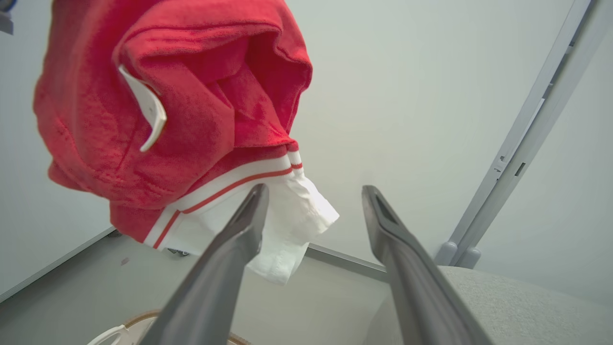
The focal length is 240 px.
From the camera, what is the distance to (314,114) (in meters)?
0.62

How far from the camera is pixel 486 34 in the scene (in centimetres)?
47.4

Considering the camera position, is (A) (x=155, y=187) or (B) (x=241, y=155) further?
(B) (x=241, y=155)

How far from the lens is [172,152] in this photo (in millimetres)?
127

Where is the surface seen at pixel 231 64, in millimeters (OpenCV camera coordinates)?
(-40, -58, 125)

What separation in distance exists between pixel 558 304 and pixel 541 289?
0.04 metres

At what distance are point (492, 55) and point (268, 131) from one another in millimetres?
587

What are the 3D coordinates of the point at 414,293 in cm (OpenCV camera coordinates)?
(3.0, 3.4, 6.4)

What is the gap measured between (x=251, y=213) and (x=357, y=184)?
23.63 inches

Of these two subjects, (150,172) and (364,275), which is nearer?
(150,172)

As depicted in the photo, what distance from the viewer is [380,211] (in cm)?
9.0

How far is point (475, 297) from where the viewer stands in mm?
343

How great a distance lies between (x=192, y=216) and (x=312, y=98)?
1.675 ft

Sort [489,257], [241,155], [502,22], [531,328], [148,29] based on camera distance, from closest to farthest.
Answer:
[148,29] → [241,155] → [531,328] → [502,22] → [489,257]

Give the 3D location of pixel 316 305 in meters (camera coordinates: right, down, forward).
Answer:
(0.029, 0.382, 0.666)

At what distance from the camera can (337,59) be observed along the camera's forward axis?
55.9 cm

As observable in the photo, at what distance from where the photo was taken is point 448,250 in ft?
2.17

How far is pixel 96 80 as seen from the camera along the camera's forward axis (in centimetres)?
10.9

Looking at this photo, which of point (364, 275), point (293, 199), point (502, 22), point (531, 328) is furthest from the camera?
point (364, 275)

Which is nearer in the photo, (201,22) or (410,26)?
(201,22)

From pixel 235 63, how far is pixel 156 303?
695mm

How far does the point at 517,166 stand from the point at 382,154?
1.051ft

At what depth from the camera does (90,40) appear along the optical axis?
0.334 ft
